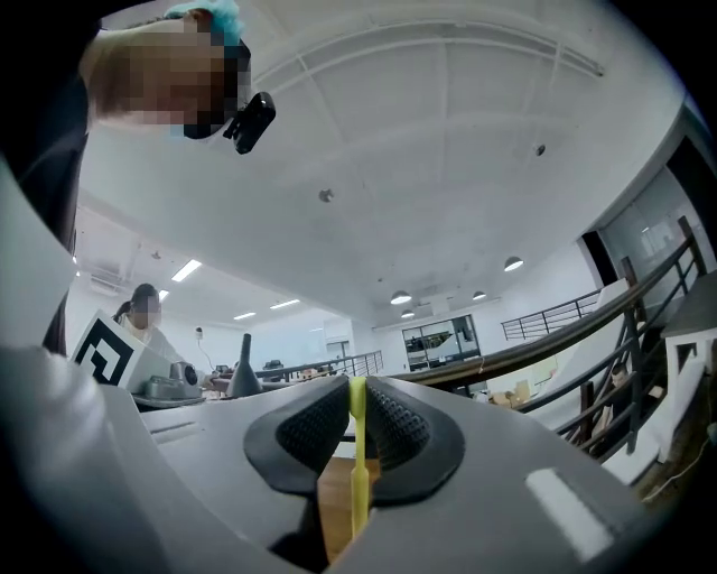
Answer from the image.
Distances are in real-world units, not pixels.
Input: Measure pixel (513, 267) to pixel (271, 183), straight line. Spell it out.
Output: Five hundred nine centimetres.
Input: Which is more close to camera, pixel (271, 183) or pixel (332, 317)?
Output: Pixel (271, 183).
Input: Checking: how far is pixel (430, 354) from my camera right now? Spell it out.
Output: Six hundred seventy-four centimetres.
Input: Can you tell how far pixel (353, 206) is from the camera? Spell it out.
Output: Two hundred seventy-eight centimetres.
Input: Quick one: depth of pixel (513, 267)? Spell it out.
Output: Three hundred eleven centimetres.
Input: At what distance from the camera does pixel (372, 192) appear? Spell it out.
Output: Two hundred fifty-five centimetres.
Input: I want to know how far pixel (398, 219) is from the camera. Spell it out.
Output: Three hundred twenty centimetres.
Input: How far would I have to move to get from pixel (332, 317) to pixel (353, 206) in a straight line? Spell it out.
Output: Three hundred ninety-one centimetres.
